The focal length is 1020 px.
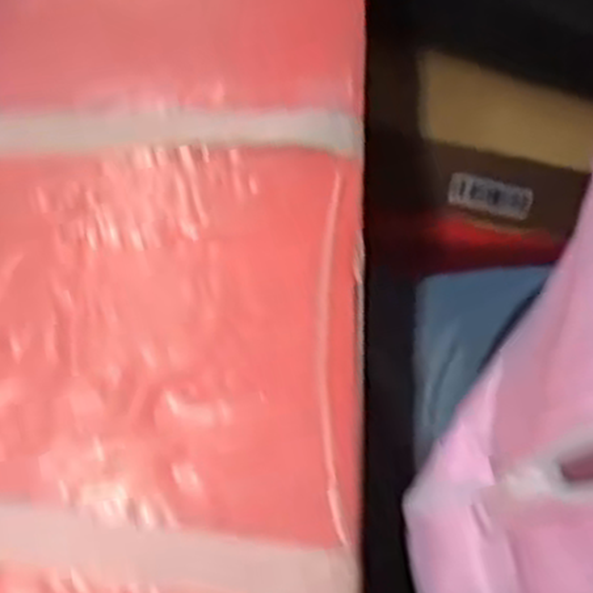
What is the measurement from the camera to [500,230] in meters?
0.67

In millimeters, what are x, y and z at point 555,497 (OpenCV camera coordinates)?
(56, 43, 230)

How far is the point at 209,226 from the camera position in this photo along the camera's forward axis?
0.35 meters

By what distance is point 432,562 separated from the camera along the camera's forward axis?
0.35 meters

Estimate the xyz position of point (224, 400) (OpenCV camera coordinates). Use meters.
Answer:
(-0.023, 0.033, 0.325)

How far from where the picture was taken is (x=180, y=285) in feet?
1.12

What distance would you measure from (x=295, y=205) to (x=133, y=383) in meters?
0.09

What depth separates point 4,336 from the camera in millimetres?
329

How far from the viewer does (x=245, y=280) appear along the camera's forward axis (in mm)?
342

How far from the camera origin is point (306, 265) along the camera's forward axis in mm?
344

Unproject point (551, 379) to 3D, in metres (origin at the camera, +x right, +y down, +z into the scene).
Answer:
(0.055, 0.018, 0.229)

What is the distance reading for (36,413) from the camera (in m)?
0.32

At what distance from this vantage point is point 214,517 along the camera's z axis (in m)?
0.31
